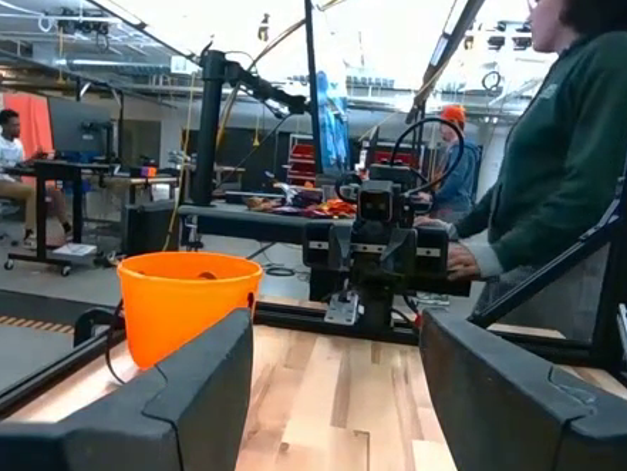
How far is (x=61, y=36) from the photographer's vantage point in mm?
5101

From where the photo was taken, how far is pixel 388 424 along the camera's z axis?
508 mm

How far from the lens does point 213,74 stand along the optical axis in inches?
46.21

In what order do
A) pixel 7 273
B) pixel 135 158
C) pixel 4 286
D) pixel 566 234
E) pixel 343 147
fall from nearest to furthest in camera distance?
pixel 566 234 < pixel 343 147 < pixel 4 286 < pixel 7 273 < pixel 135 158

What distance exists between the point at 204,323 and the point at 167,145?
5.269 meters

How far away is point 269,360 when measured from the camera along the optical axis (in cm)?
64.7

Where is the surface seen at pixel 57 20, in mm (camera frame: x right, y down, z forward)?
(-2855, -2393, 5040)

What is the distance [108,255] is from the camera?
456.8 cm

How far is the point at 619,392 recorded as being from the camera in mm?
645

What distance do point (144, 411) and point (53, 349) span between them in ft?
9.753

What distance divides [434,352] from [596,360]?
78.2 centimetres

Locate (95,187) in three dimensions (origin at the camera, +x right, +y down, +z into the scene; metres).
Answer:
(-2.449, -0.543, 5.087)

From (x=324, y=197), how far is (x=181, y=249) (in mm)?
420

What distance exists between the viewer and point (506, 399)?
70mm

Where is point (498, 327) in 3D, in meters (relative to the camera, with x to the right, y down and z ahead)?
(0.328, 0.165, 0.826)

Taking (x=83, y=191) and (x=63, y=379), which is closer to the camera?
(x=63, y=379)

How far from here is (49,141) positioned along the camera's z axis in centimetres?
434.0

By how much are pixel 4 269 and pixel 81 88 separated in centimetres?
215.0

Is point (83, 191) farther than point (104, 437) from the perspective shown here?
Yes

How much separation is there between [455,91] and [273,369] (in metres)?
5.126

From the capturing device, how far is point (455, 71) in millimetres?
5123

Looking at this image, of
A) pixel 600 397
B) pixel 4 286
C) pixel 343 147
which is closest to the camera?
pixel 600 397
